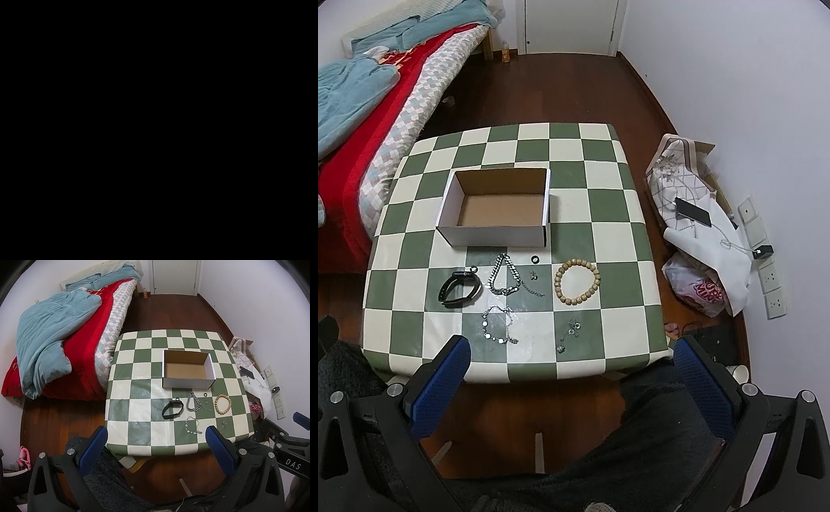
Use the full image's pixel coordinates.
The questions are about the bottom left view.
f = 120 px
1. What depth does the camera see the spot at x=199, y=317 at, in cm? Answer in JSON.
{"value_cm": 136.6}
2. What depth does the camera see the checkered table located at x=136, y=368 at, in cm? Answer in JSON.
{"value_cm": 47.2}
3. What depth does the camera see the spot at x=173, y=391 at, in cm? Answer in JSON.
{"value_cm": 42.5}
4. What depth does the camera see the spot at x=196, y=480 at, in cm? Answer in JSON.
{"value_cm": 62.4}
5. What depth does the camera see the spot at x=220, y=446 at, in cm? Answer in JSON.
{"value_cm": 7.7}
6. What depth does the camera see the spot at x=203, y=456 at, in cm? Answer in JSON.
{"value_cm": 69.8}
